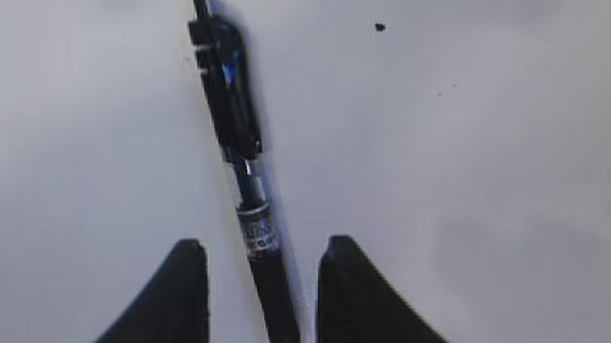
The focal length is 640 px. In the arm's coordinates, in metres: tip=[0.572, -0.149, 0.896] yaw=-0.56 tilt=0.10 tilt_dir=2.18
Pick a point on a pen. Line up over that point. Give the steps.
Pen: pixel (216, 38)
Spot straight below the gripper: (278, 84)
Gap right in the image ≈ -0.020 m
Gap up in the image ≈ 0.016 m
Image right, in the arm's axes = (cos(yaw), sin(yaw)) = (cos(-0.56), sin(-0.56)) = (0.847, -0.531)
Image up, in the arm's axes = (-sin(yaw), cos(yaw)) = (0.531, 0.847)
Move = gap right × image right + gap up × image up = -0.020 × (0.847, -0.531) + 0.016 × (0.531, 0.847) = (-0.008, 0.024) m
New position = tip + move = (0.572, -0.149) + (-0.008, 0.024) = (0.564, -0.125) m
Length of the move = √((-0.008)² + 0.024²) = 0.025 m
Lined up to begin with (within 0.02 m)? 0.025 ≥ 0.02, so no
